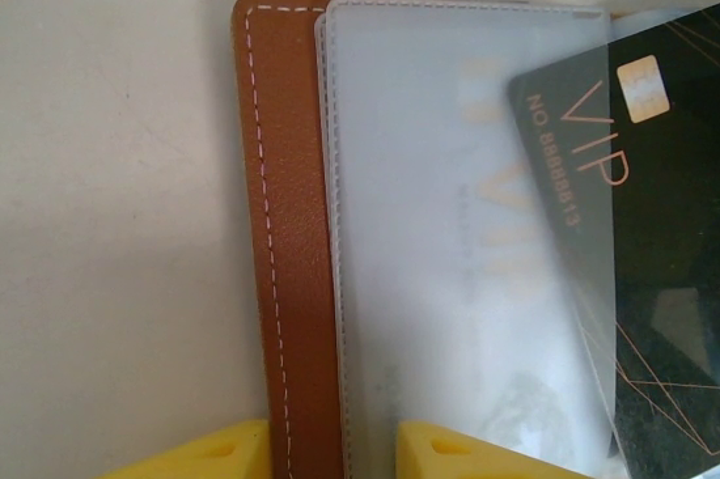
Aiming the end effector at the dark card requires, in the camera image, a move up.
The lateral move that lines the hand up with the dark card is 5.6 centimetres to the right.
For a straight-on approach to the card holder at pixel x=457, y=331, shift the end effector 2.3 centimetres to the right and 1.8 centimetres up.
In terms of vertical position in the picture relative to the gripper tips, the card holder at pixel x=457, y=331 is further up.
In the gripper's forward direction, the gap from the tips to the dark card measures 2.9 centimetres.
